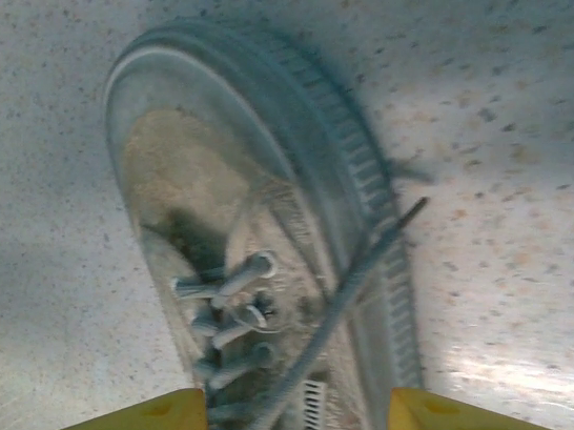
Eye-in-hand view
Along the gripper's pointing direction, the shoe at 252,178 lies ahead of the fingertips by 5.5cm.
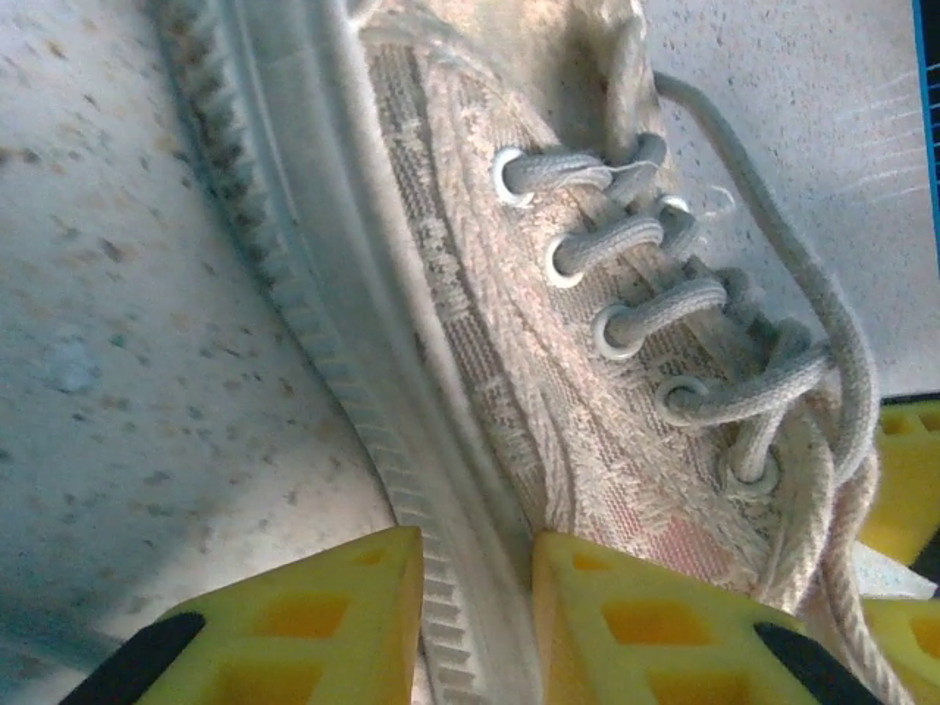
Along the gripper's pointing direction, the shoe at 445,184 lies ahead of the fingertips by 1.4cm.
